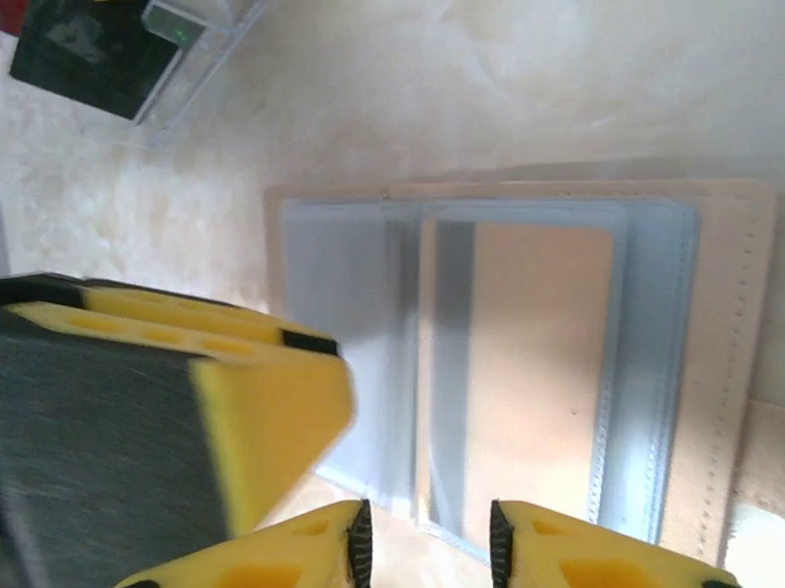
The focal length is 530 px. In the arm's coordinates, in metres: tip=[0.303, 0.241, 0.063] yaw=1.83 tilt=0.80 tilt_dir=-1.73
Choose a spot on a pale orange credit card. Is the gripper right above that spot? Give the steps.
Pale orange credit card: at (536, 363)
Where the gripper would land: (573, 445)
Error right in the image: about -0.010 m
Error up in the image: about 0.019 m
Image right, in the arm's axes = (cos(yaw), sin(yaw)) = (cos(1.83), sin(1.83)) = (-0.256, 0.967)
Image up, in the arm's axes = (-sin(yaw), cos(yaw)) = (-0.967, -0.256)
Move = error right * image right + error up * image up = -0.010 * (-0.256, 0.967) + 0.019 * (-0.967, -0.256) = (-0.016, -0.015) m
Goal = tip + move = (0.303, 0.241) + (-0.016, -0.015) = (0.287, 0.226) m
Length of the move = sqrt((-0.016)^2 + (-0.015)^2) = 0.022 m
Lined up (within 0.02 m)? 0.022 >= 0.02, so no
